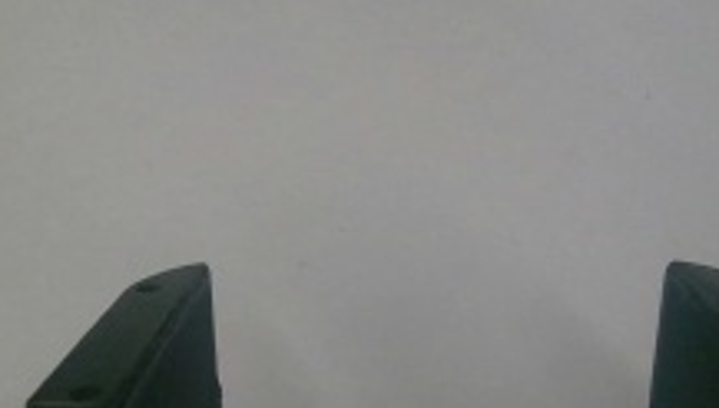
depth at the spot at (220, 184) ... 179 mm
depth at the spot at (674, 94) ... 207 mm
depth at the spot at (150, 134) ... 189 mm
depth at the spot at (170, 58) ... 208 mm
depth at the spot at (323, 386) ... 145 mm
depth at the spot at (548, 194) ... 180 mm
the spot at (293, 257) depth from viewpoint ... 165 mm
